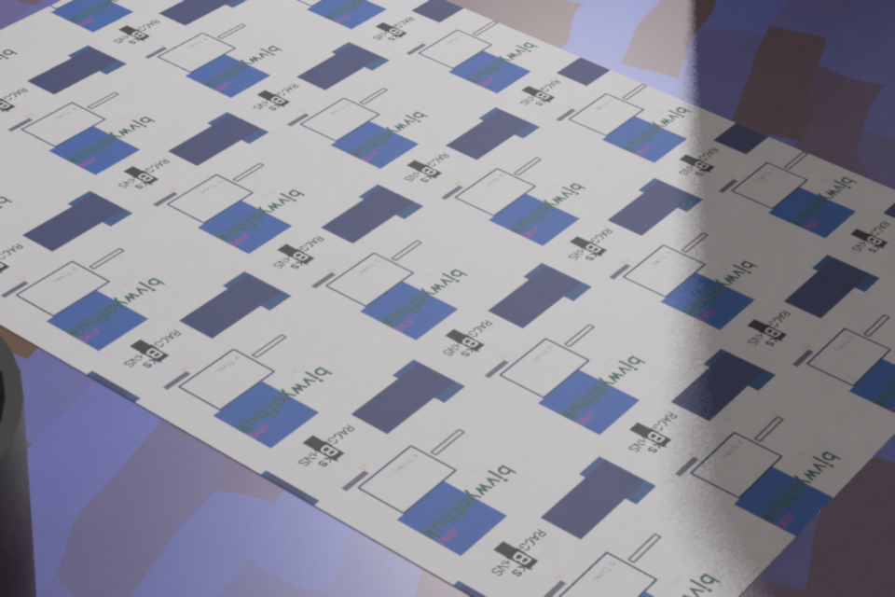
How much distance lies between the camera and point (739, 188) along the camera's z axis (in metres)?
0.61

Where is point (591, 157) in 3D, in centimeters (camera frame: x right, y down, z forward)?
(4.1, -4.0, 61.8)

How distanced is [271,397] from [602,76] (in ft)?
0.60

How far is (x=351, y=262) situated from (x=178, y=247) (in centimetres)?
4.6

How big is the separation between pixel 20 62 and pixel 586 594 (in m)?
0.26

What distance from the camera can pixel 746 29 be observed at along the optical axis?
68.5 cm

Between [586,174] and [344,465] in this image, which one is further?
[586,174]

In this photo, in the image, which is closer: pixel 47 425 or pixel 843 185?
pixel 47 425

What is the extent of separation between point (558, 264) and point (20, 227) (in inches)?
5.60

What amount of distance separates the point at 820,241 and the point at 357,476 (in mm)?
162

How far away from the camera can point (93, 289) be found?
55.2cm

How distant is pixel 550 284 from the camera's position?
0.57m

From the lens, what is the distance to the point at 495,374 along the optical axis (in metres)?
0.54

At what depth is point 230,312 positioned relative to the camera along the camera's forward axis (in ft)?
1.80

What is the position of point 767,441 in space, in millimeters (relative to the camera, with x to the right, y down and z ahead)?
(77, 34, 521)

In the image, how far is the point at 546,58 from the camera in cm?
66.2

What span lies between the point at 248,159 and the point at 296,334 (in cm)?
8.1

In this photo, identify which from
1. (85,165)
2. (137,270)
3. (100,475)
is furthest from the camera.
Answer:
(85,165)

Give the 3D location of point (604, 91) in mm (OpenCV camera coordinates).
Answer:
(47, -62, 648)

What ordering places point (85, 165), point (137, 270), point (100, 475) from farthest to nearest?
point (85, 165)
point (137, 270)
point (100, 475)

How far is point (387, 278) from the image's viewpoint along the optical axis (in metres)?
0.56

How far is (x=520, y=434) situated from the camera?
517 millimetres

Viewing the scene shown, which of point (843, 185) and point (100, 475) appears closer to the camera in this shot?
point (100, 475)
